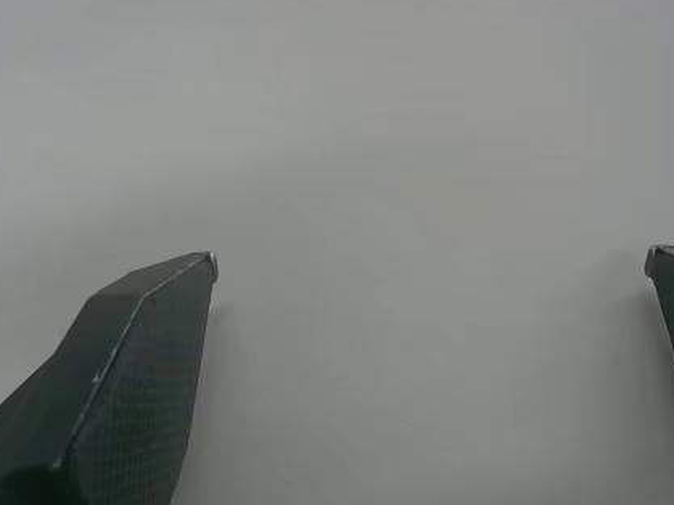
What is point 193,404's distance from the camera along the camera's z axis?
8.9cm

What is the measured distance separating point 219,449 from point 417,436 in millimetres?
29

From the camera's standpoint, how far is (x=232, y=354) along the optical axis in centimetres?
10.1

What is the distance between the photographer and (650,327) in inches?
3.75

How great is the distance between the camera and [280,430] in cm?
9.6

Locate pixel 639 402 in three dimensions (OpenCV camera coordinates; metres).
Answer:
(0.044, 0.022, 0.090)

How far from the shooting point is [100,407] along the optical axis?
0.063 meters

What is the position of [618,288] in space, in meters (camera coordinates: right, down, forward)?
(0.044, 0.006, 0.099)

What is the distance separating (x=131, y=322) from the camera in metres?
0.071

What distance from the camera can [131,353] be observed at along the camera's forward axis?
0.070 m

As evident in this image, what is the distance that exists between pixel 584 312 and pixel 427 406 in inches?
1.13

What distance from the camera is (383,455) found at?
3.71 inches

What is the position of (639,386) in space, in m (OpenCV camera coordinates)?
(0.044, 0.020, 0.091)

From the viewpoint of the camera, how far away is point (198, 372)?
0.306 ft
